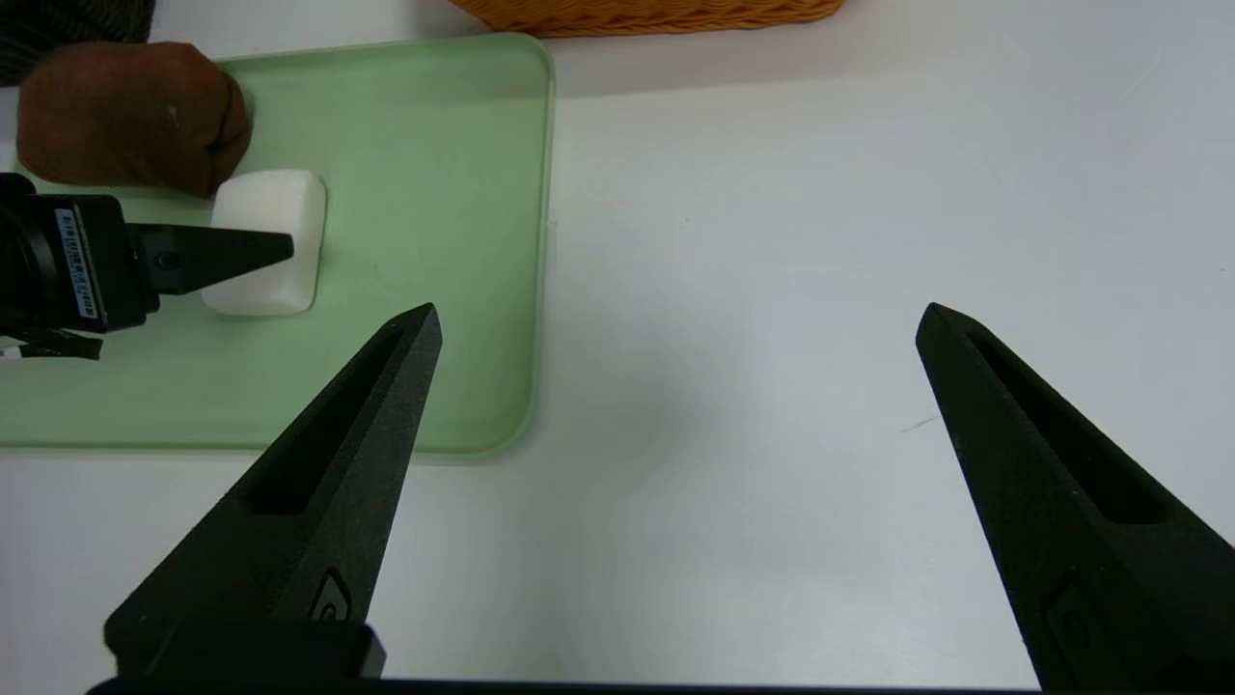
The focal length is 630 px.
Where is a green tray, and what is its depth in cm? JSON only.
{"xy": [413, 122], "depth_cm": 40.1}
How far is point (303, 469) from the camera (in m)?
0.082
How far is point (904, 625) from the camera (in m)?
0.289
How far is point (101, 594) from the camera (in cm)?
35.0
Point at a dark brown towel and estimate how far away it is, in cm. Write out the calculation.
Position in the image: (130, 107)
Edge pixels: (128, 184), (141, 45)
Apparent size = sqrt((141 - 128)^2 + (184 - 45)^2) = 140 px
True size: about 8.4 cm
Depth = focal length * true size / apparent size = 630 * 8.4 / 140 = 37.8 cm
